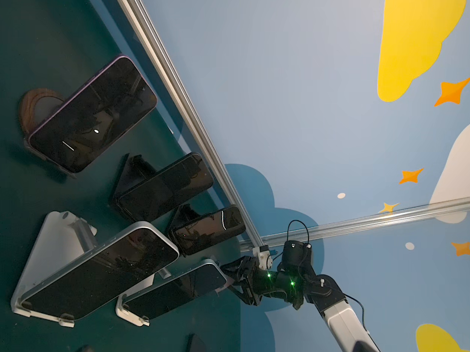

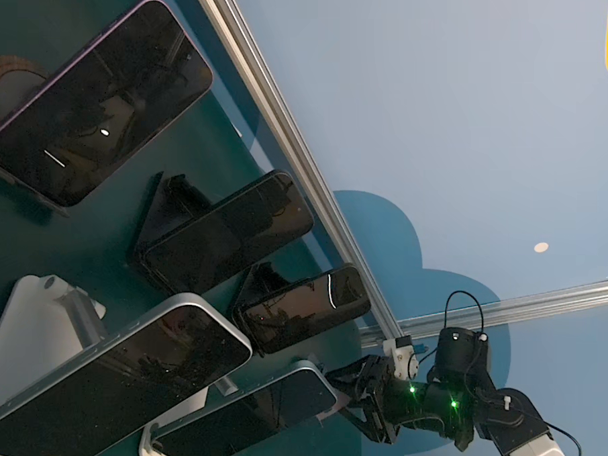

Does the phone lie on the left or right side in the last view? left
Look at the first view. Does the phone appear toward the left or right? left
